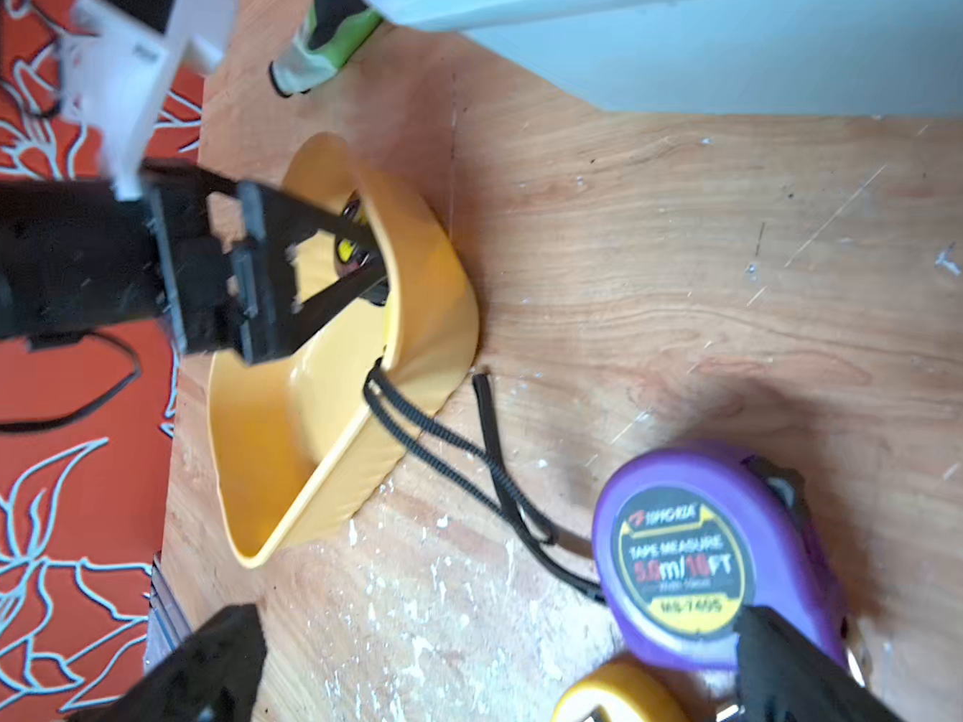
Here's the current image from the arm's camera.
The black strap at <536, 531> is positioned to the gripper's right.
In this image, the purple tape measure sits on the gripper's right.
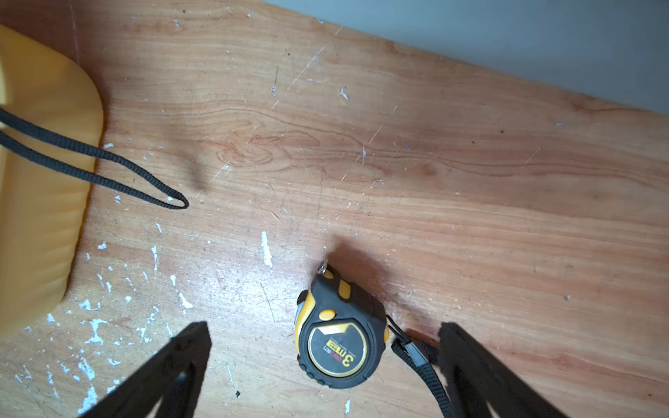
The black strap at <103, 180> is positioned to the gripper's left.
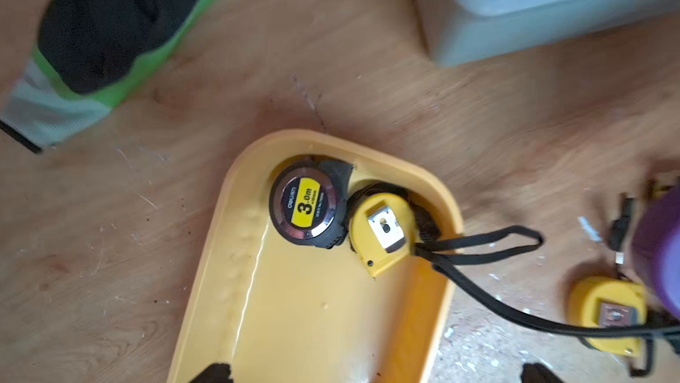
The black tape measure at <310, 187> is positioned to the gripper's left.
